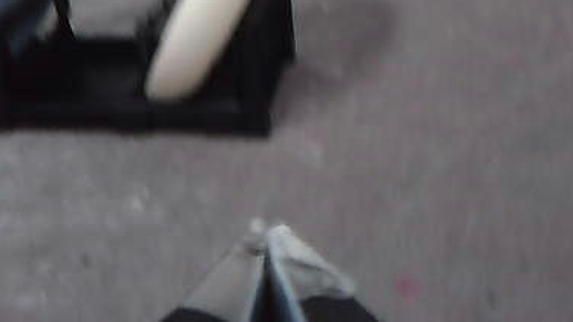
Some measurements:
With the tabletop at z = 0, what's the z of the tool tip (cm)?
14.7

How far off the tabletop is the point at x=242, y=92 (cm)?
3.0

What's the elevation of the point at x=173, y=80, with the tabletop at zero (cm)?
4.7

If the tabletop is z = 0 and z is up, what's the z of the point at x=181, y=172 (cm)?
0.0

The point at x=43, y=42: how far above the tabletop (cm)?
2.8

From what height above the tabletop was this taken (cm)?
23.8

